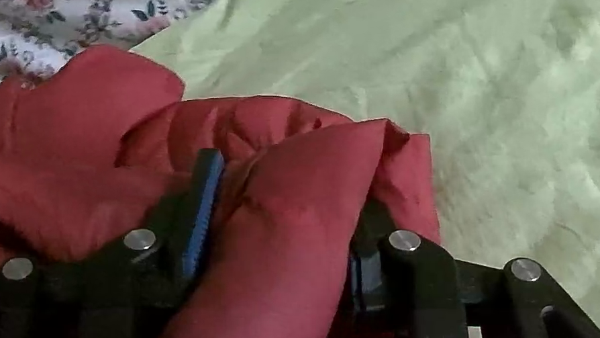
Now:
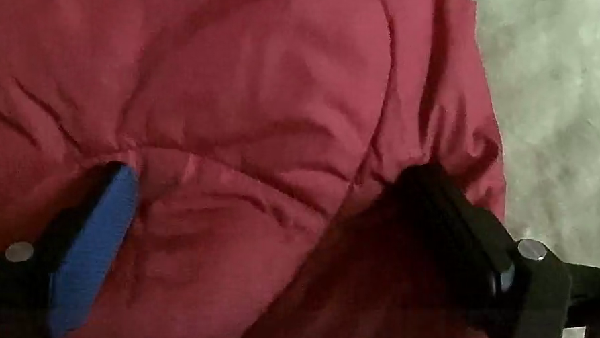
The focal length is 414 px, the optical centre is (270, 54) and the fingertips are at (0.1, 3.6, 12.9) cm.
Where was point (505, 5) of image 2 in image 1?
[460, 117]
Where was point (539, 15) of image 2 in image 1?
[499, 119]
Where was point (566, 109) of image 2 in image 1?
[539, 220]
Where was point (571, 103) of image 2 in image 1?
[545, 212]
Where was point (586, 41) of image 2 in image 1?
[554, 133]
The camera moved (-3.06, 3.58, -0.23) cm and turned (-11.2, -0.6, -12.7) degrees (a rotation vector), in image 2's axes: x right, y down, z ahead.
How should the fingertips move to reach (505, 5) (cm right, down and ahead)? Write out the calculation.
Match in image 1: (460, 117)
Lens distortion: too large to triangulate
Depth by eye ≈ 17.0 cm
Right of the camera ≈ 11.0 cm
Down from the camera ≈ -2.3 cm
Offset = (right, down, depth) − fingertips = (11.0, -2.3, 17.0) − (0.1, 3.6, 12.9) = (10.9, -5.9, 4.1) cm
Between the fingers? no
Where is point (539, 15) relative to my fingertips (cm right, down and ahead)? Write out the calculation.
Match in image 1: (499, 119)
Lens distortion: too large to triangulate
Depth by eye ≈ 16.1 cm
Right of the camera ≈ 12.4 cm
Down from the camera ≈ -1.8 cm
Offset = (right, down, depth) − fingertips = (12.4, -1.8, 16.1) − (0.1, 3.6, 12.9) = (12.3, -5.4, 3.2) cm
Between the fingers? no
